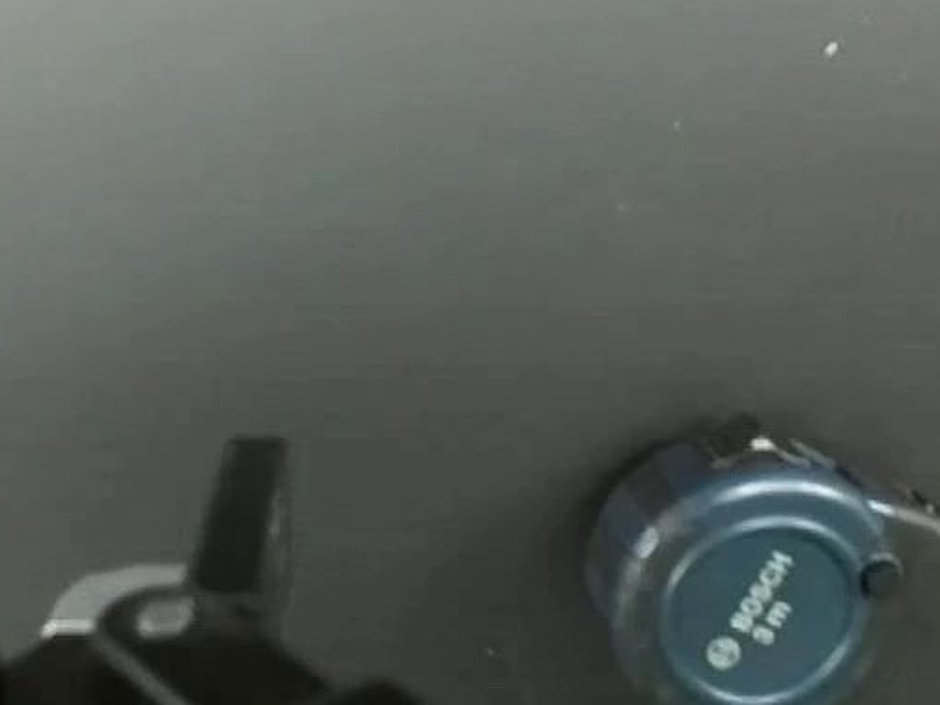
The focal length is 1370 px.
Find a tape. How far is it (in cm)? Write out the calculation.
Location: (761, 605)
Opposite edges: (615, 485), (870, 657)
Apparent size = √((870 − 615)² + (657 − 485)²) = 308 px
Physical size ≈ 6.1 cm
Distance = focal length × physical size ÷ apparent size = 1370 × 6.1 ÷ 308 = 27.1 cm
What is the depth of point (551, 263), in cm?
28.2
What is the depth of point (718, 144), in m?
0.278
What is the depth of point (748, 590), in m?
0.268
